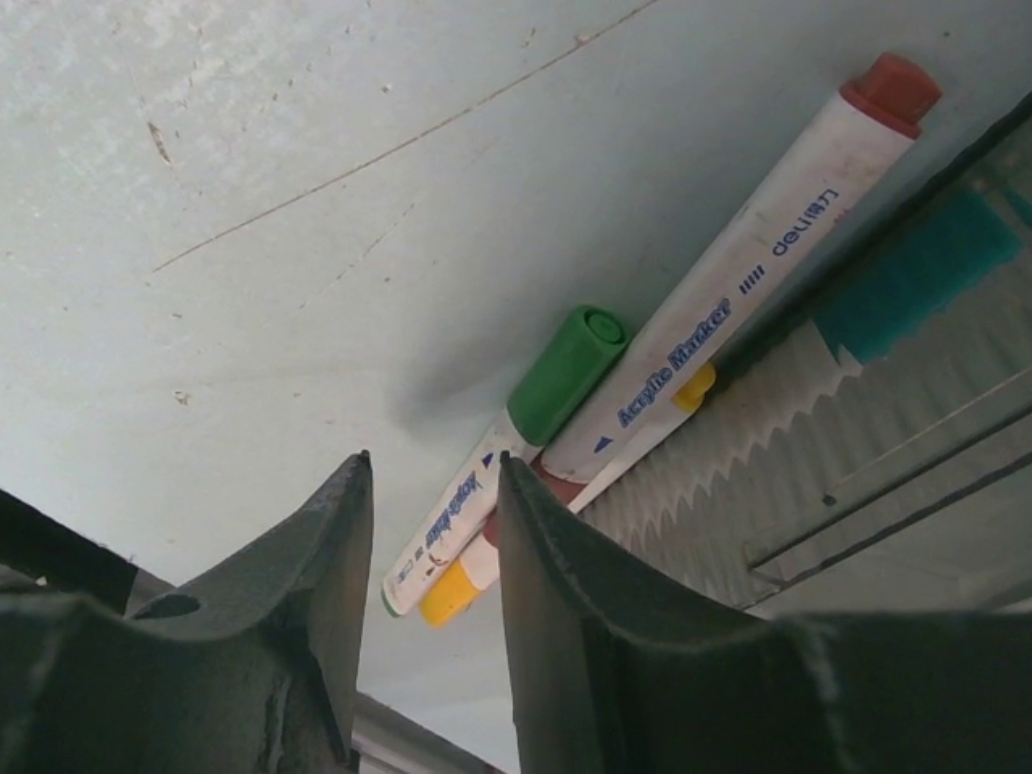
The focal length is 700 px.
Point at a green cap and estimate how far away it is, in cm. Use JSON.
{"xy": [589, 342], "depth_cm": 12.8}
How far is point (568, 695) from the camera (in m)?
0.068
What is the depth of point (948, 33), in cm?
9.6
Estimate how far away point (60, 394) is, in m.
0.157
